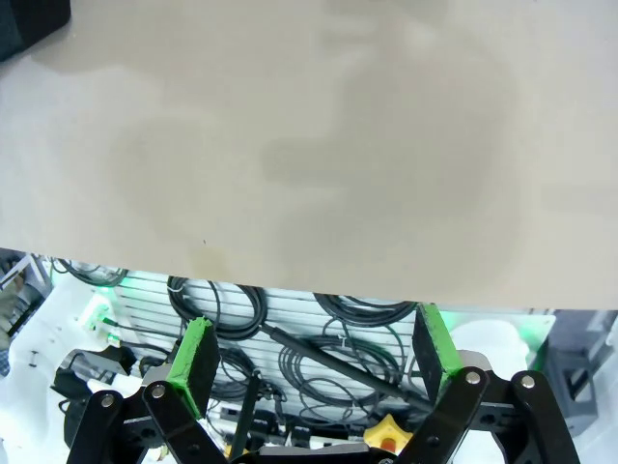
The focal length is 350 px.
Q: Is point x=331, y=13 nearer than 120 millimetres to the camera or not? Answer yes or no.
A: no
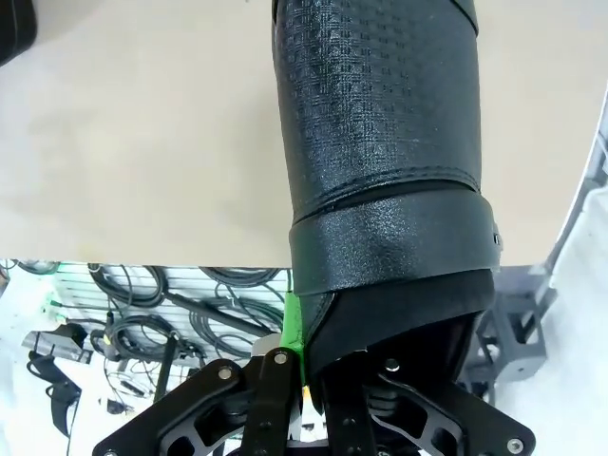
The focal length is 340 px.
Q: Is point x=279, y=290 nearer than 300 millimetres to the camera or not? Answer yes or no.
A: no
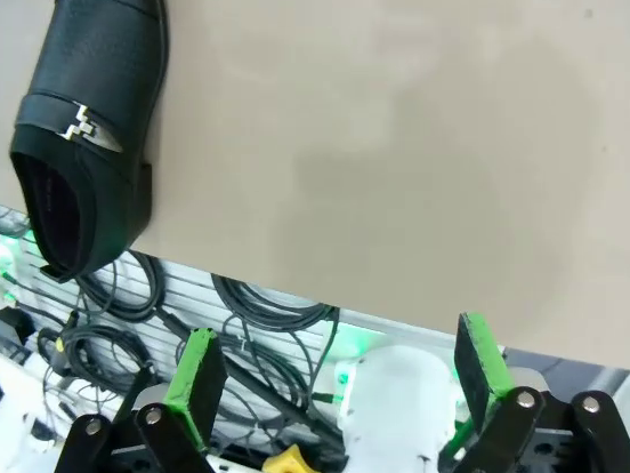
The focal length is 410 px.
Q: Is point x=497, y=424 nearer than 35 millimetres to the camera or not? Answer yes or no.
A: no
